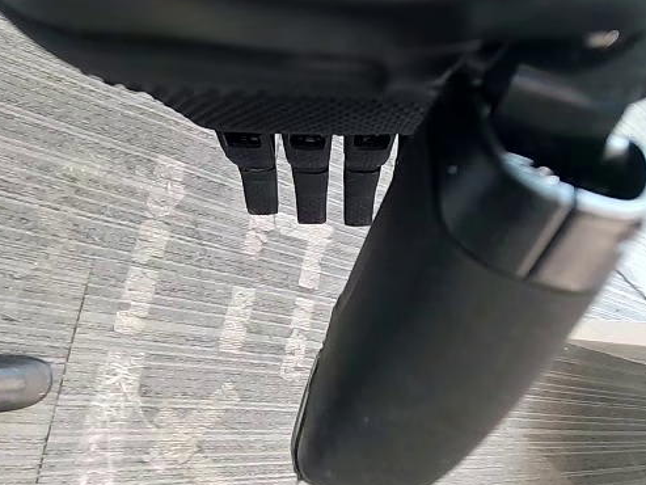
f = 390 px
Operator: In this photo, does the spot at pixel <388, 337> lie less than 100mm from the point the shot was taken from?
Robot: Yes.
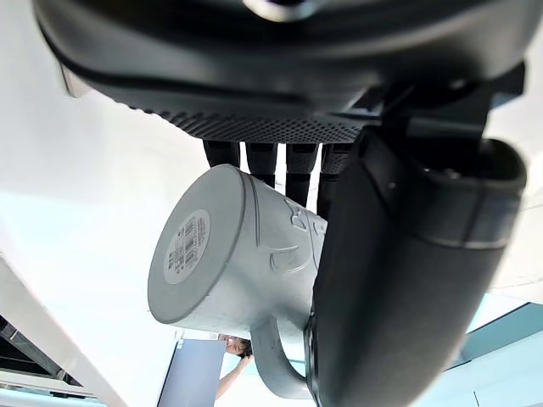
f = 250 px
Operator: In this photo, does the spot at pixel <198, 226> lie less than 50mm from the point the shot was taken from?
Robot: No.
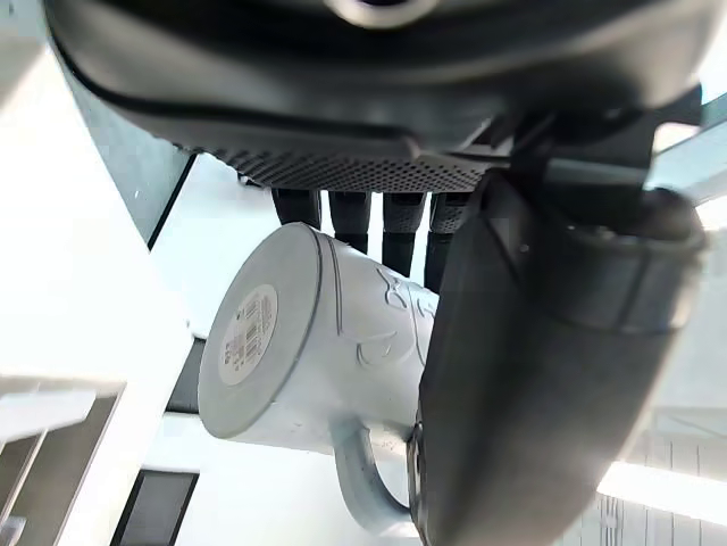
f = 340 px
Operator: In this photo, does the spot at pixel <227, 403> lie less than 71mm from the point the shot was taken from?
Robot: No.
